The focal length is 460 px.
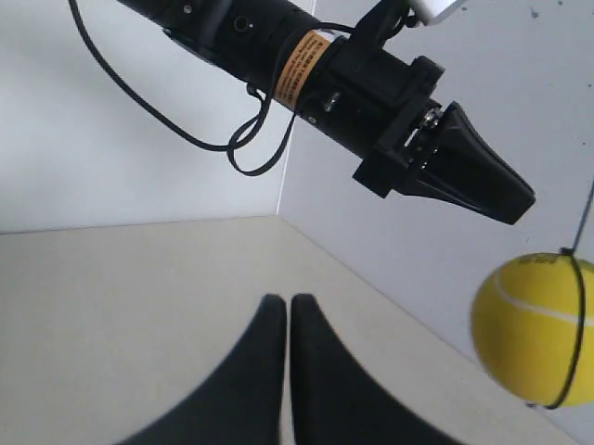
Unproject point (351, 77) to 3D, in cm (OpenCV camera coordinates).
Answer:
(3.4, -7.7, 28.1)

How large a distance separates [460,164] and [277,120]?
641 millimetres

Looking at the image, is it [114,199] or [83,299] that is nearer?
[83,299]

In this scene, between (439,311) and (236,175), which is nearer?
(439,311)

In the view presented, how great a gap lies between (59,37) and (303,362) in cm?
69.6

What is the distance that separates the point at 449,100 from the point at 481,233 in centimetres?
17.9

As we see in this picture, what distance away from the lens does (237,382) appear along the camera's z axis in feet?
0.25

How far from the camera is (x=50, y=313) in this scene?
1.753 feet

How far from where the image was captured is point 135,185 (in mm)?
784

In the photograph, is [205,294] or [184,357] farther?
[205,294]

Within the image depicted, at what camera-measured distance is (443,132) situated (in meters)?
0.27

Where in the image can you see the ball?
[534, 329]

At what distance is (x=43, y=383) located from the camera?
0.43m

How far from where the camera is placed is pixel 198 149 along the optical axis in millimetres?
818

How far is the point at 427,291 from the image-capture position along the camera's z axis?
64.7 centimetres

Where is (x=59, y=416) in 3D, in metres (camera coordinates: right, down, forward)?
(-0.203, 0.185, 0.398)

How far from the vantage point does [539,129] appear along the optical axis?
0.51m

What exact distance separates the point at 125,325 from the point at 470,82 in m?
0.51
